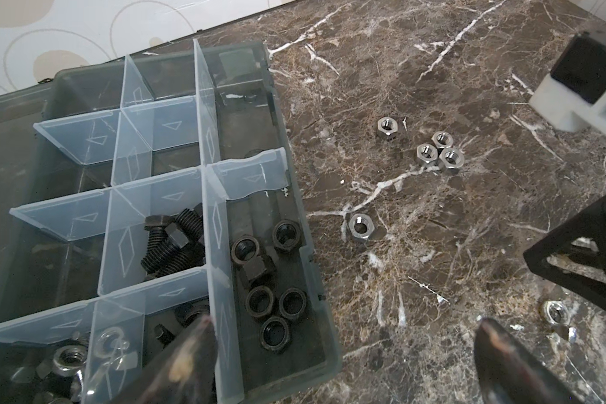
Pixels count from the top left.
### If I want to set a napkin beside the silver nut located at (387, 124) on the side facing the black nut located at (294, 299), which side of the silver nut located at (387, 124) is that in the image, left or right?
left

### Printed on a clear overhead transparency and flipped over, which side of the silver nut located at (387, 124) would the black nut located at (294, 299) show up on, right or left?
right

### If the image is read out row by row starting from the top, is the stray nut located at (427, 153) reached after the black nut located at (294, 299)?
no

